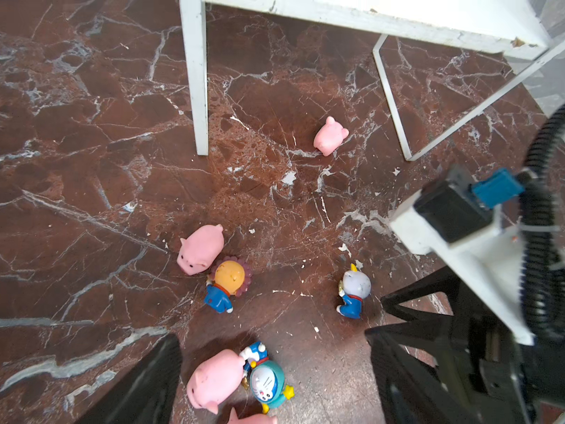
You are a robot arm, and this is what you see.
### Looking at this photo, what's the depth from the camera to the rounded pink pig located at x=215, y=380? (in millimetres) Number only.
186

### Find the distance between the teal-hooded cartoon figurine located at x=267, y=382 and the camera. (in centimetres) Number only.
19.2

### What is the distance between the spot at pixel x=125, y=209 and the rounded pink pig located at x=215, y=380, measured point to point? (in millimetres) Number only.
169

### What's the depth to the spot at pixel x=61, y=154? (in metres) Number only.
0.233

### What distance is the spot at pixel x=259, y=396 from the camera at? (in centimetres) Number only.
19.2

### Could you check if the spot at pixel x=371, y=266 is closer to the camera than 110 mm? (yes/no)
no

